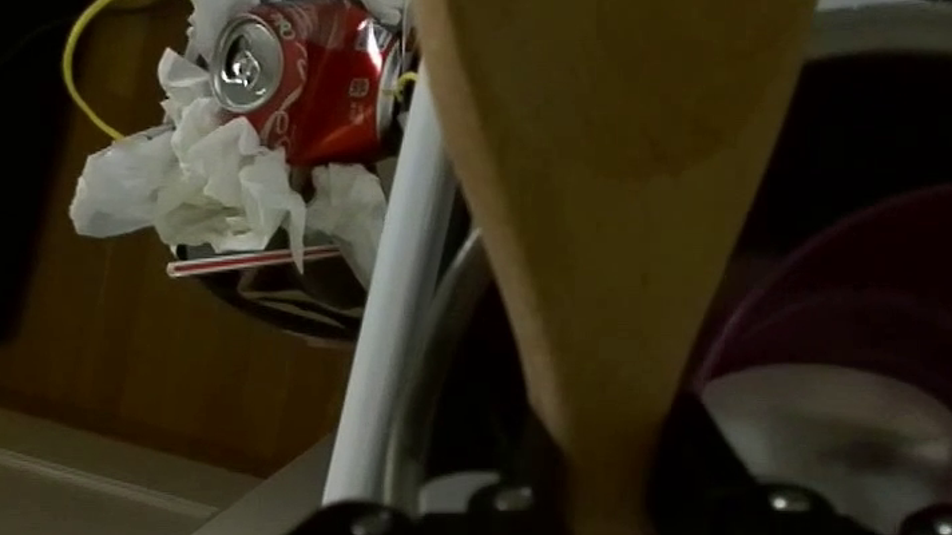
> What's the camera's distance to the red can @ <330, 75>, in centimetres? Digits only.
57.2
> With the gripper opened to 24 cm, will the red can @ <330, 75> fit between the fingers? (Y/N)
Y
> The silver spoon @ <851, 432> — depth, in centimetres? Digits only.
19.7
